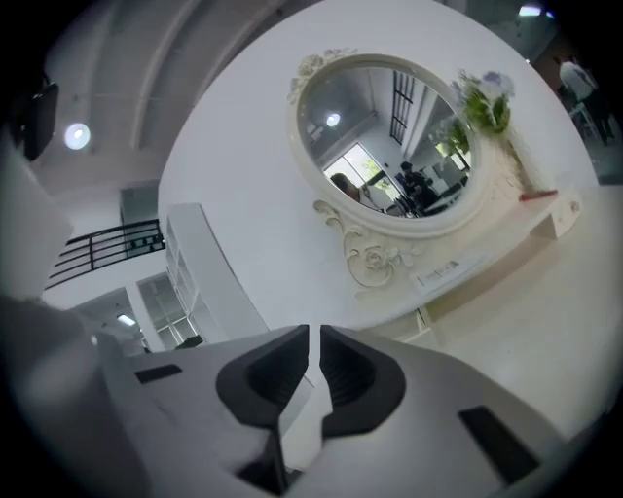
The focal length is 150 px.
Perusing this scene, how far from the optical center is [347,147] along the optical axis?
1.284ft

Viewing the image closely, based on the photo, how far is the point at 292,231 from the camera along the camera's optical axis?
1.899 feet

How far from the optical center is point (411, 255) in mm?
335

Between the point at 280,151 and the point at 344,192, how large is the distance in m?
0.342

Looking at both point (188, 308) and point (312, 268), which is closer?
point (312, 268)

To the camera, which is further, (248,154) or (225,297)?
(225,297)

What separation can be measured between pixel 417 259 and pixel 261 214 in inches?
24.29

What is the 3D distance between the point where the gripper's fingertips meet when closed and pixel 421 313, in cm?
28.8

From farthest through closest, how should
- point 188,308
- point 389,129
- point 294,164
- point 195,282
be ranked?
point 188,308
point 195,282
point 294,164
point 389,129

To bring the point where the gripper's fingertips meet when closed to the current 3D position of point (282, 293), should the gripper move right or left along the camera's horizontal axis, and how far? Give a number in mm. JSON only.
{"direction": "left", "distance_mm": 147}

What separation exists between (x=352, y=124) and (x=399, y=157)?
0.596 feet

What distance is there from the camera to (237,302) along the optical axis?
2.679 feet

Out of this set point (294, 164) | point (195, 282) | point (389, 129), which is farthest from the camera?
point (195, 282)

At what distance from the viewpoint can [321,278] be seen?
0.569 meters

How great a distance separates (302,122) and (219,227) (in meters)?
0.789

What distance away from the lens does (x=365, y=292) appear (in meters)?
0.412

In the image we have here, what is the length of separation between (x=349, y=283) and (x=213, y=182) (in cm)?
98.1

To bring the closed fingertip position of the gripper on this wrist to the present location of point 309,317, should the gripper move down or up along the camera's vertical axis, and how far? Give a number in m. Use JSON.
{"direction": "down", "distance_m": 0.263}

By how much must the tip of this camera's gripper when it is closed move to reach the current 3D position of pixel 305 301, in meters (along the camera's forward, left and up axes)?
(0.537, 0.032, -0.173)

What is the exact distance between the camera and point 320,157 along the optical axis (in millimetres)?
395

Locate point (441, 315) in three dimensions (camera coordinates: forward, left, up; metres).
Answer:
(0.261, -0.296, -0.150)

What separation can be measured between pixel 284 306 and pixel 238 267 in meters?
0.392

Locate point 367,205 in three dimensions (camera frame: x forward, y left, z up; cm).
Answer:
(36.0, -13.9, 11.8)

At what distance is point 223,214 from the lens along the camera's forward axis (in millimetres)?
795

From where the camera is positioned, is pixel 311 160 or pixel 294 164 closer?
pixel 311 160

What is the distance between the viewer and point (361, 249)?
1.283ft

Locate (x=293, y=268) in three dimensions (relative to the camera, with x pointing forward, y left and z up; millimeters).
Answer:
(627, 88, -77)
